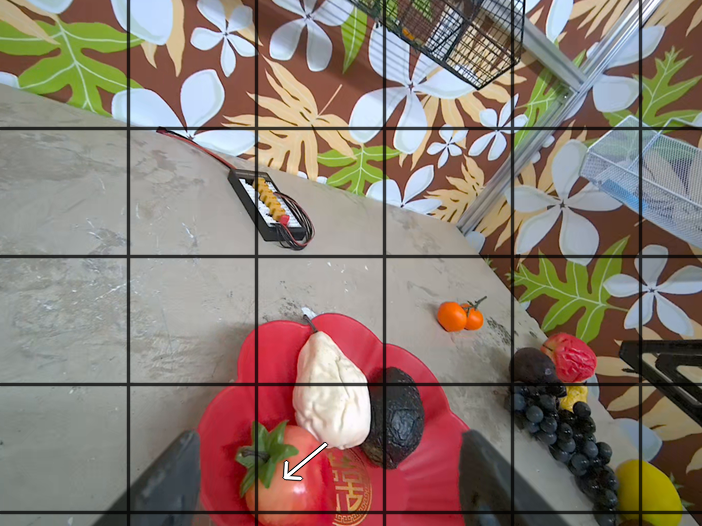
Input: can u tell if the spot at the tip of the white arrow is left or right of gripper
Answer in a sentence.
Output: To bring the tool in line with the spot at the tip of the white arrow, nudge it left.
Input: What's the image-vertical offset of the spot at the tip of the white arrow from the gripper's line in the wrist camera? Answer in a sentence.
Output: In the wrist camera image, the vertical offset of the spot at the tip of the white arrow from the gripper's pointing line is 12.8 centimeters down.
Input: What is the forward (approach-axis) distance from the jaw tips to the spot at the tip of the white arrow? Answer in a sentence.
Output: In the pointing direction, the distance still to close between the jaws and the spot at the tip of the white arrow is 7.6 centimeters.
